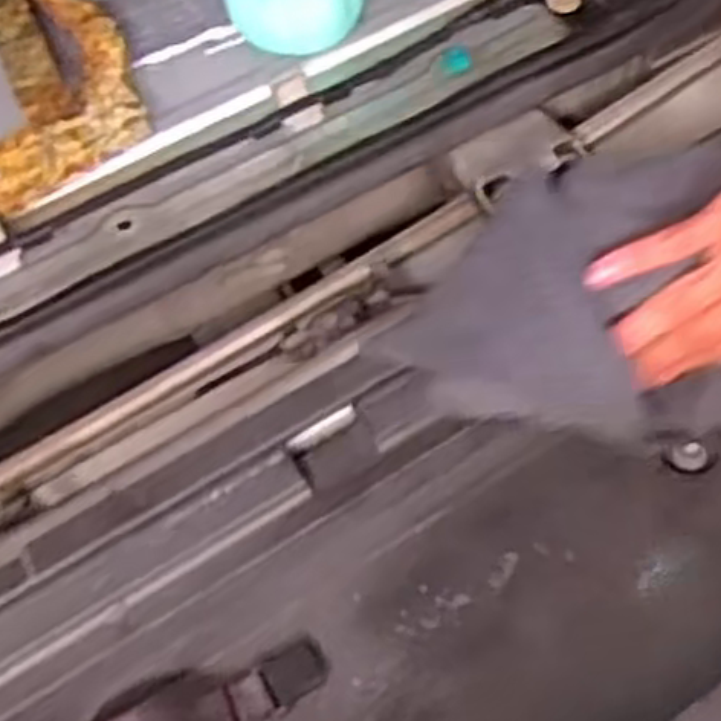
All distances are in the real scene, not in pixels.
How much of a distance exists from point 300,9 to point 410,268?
0.535ft

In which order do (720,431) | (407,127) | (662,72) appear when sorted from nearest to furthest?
(720,431) < (407,127) < (662,72)

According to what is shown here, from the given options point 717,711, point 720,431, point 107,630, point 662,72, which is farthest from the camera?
point 662,72

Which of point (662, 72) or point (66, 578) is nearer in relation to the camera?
point (66, 578)

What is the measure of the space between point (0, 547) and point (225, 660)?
109mm

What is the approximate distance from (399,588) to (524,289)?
0.15 metres

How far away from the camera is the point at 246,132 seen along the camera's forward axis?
2.102 feet

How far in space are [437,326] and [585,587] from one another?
140mm

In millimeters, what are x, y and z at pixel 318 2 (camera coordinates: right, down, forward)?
(-24, -207, 644)

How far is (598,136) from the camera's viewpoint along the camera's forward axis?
67.4 centimetres

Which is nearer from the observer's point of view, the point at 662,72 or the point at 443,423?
the point at 443,423

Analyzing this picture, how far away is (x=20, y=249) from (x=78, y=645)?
0.22m

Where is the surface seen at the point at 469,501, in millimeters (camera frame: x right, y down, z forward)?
(54, 68, 550)

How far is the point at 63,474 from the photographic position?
1.913ft

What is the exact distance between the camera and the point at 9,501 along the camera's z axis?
1.879ft

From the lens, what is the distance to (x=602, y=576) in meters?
0.52

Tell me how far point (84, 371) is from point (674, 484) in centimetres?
34.6

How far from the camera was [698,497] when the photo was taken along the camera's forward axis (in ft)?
1.78

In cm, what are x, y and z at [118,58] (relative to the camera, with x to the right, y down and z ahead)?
(-13.9, -17.4, 65.2)

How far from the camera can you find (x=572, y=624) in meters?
0.51

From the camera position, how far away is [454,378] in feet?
1.63

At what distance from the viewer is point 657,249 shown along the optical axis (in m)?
0.51

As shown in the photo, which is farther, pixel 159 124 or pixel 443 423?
pixel 159 124
